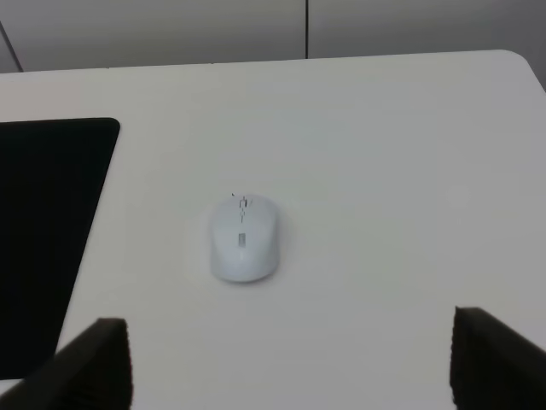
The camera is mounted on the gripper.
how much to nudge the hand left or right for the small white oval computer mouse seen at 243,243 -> left: 0.020 metres
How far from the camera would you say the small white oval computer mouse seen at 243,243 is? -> 0.431 metres
